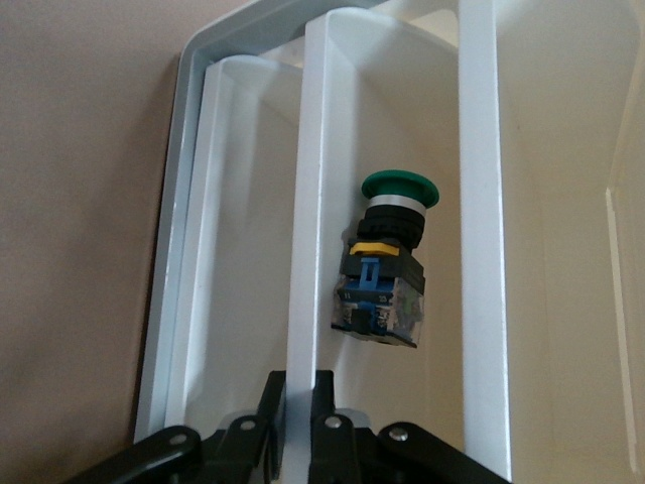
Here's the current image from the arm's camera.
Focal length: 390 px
How far away does the button seen at column 387, row 265 sit from the point where this was shot?
=> 16.7 centimetres.
How far away does the surface at column 48, row 225 sit from the point where this was shot?
=> 15.4 centimetres.
How far away does the drawer seen at column 475, row 333 sit from the point where this was shot?
=> 11.5 centimetres.
How far away does the surface at column 229, row 142 sit from the point where this was shot?
=> 20.1 centimetres.
How far away does the surface at column 570, row 197 sit from the point where this was shot?
=> 38.4 centimetres.
How far away does the surface at column 543, row 36 sit from the point where this was shot?
=> 17.6 centimetres.
Of the surface at column 25, row 318 and the surface at column 403, row 435, which sits deeper in the scene?
=> The surface at column 25, row 318.
